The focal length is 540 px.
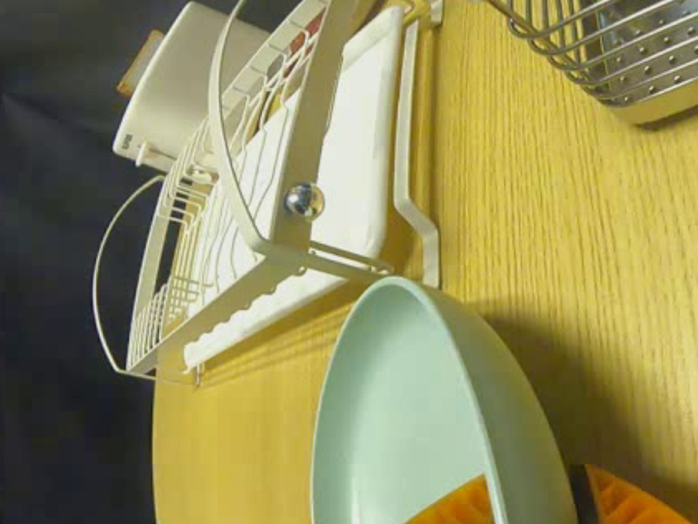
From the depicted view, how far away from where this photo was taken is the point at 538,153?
220mm

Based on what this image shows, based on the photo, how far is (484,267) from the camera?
0.225 metres

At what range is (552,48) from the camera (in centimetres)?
15.5

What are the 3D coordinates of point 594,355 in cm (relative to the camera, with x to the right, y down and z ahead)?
(7.9, 3.6, 16.2)

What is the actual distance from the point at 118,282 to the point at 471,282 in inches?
39.65

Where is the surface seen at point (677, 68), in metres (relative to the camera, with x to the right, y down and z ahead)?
(0.100, -0.074, 0.141)

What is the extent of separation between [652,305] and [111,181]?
45.55 inches

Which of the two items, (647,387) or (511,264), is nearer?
(647,387)

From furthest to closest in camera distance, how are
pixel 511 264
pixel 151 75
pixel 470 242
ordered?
pixel 151 75, pixel 470 242, pixel 511 264

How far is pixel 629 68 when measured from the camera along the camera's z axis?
0.490 feet

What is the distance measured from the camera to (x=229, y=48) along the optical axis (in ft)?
2.073

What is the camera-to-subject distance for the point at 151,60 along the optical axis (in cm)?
57.3

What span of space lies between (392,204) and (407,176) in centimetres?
2.5

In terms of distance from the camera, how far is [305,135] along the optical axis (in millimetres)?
236

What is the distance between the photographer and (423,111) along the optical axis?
1.035ft

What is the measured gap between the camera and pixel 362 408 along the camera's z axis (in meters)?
0.241

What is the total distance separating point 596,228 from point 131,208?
110.4cm

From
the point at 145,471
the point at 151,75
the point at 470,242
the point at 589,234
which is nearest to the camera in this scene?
the point at 589,234

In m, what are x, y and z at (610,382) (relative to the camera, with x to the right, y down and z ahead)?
(0.080, 0.045, 0.153)

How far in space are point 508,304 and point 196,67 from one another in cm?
54.0

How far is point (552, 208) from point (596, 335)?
0.065 meters

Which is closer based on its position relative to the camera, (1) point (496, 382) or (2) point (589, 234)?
(1) point (496, 382)

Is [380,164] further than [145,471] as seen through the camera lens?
No
